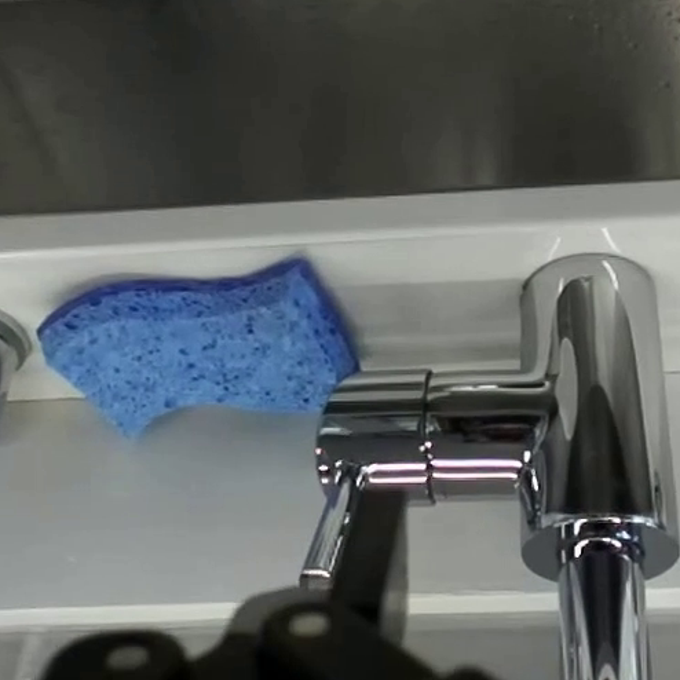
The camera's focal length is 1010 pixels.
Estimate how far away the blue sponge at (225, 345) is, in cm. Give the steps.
True span ≈ 11.2 cm
Opposite edges: (55, 368), (347, 329)
Span in the image = sqrt((347 - 55)^2 + (368 - 329)^2) = 295 px
Depth = focal length * true span / span in the image = 1010 * 11.2 / 295 = 38.3 cm
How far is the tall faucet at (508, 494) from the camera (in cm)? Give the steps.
True span ≈ 12.0 cm
Opposite edges: (320, 473), (674, 513)
Span in the image = sqrt((674 - 320)^2 + (513 - 473)^2) = 356 px
Depth = focal length * true span / span in the image = 1010 * 12.0 / 356 = 34.0 cm
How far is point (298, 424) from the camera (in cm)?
43.1
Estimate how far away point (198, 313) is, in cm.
37.7
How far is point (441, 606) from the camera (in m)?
0.388
